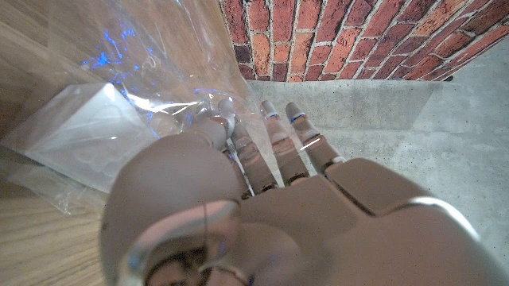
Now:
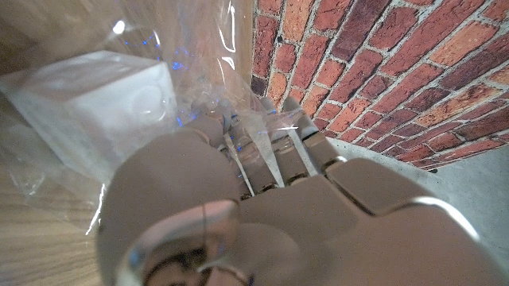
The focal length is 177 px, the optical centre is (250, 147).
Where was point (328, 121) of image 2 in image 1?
[322, 65]
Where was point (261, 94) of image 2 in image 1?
[248, 61]
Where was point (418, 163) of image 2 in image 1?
[429, 76]
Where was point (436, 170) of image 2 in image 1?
[451, 77]
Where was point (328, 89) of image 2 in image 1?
[312, 32]
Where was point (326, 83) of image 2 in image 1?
[308, 27]
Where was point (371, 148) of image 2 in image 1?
[374, 77]
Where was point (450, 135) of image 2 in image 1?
[458, 35]
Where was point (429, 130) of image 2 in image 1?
[432, 38]
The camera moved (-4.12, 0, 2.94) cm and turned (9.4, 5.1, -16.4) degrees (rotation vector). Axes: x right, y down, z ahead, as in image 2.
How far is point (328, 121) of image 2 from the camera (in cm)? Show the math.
Same point in image 1: (322, 65)
Lens distortion: small, but non-square pixels can throw off triangulation
Estimated depth: about 70.5 cm
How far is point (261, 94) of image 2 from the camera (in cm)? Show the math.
Same point in image 1: (248, 61)
Lens distortion: small, but non-square pixels can throw off triangulation
Estimated depth: about 69.3 cm
